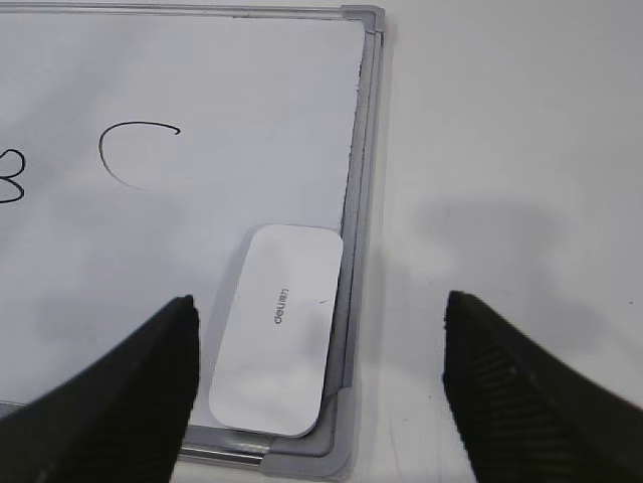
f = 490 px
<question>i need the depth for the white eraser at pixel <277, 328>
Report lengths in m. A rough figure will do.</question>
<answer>Around 0.29 m</answer>
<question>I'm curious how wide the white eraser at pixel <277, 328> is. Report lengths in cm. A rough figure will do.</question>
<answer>Around 6 cm</answer>
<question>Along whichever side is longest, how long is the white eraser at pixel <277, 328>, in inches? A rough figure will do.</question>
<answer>Around 5 in</answer>
